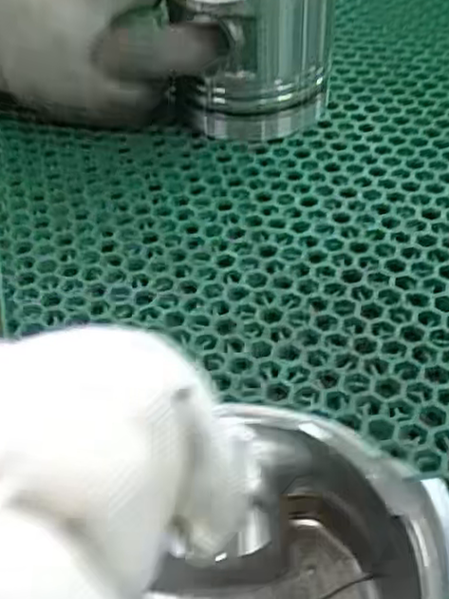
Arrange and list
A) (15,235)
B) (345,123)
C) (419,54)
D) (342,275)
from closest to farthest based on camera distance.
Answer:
(342,275), (15,235), (345,123), (419,54)

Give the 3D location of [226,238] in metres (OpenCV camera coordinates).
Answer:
(0.001, -0.028, 0.332)

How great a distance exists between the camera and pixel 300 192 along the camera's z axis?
354mm

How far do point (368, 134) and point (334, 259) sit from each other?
0.334ft

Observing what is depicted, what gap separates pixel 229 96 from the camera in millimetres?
370

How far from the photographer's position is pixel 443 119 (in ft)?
1.293

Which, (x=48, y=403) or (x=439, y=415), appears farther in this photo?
(x=439, y=415)

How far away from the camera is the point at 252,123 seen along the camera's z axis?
38.1 cm

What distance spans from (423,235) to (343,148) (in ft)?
0.257

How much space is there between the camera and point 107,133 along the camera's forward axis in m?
0.398

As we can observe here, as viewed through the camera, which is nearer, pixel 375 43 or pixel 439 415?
pixel 439 415

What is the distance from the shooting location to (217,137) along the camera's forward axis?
1.281 feet

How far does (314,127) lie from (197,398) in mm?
272

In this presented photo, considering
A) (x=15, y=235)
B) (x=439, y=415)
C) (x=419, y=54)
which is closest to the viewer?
(x=439, y=415)

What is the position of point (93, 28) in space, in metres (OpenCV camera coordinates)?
(-0.064, -0.129, 0.350)

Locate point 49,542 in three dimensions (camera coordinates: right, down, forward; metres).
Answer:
(-0.029, 0.040, 0.105)

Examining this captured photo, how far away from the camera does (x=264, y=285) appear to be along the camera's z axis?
30.8 centimetres

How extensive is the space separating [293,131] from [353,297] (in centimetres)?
12.6

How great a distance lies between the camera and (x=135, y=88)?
0.366 meters

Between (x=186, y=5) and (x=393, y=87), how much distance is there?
0.455 feet

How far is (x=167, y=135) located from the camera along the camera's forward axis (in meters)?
0.393

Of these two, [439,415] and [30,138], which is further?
[30,138]

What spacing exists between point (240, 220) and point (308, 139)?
74 mm
